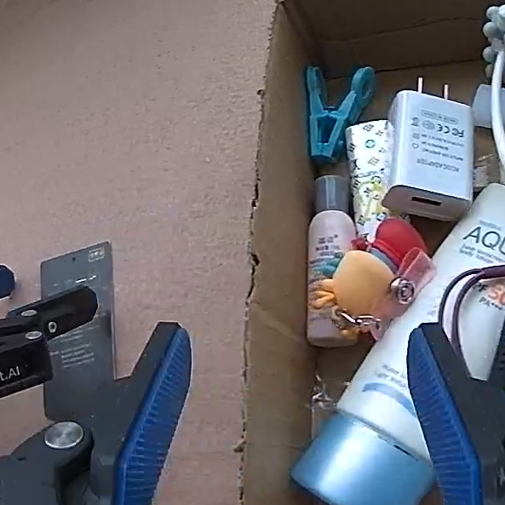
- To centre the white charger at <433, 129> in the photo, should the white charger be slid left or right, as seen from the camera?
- Left.
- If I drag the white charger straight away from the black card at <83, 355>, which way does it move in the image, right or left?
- Right.
